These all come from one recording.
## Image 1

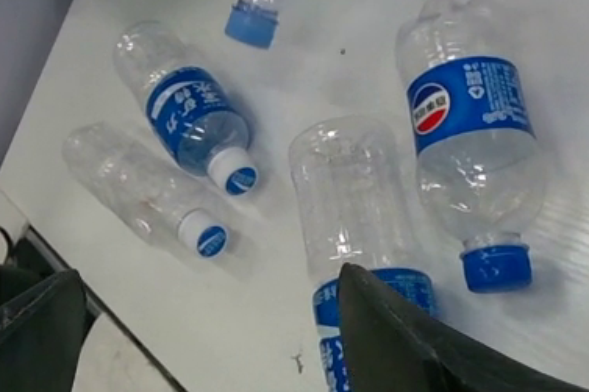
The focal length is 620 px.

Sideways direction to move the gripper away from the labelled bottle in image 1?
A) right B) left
A
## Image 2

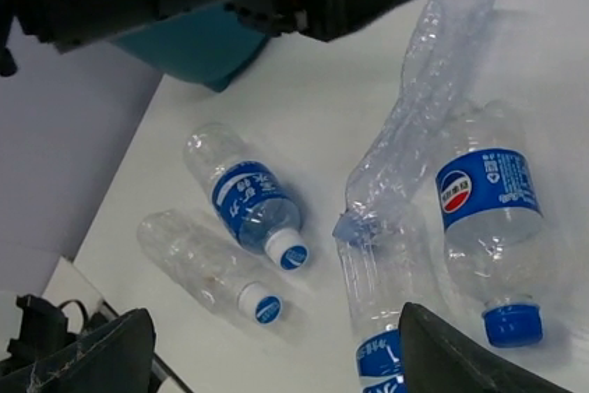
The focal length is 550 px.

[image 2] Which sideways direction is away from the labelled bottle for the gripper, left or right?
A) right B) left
B
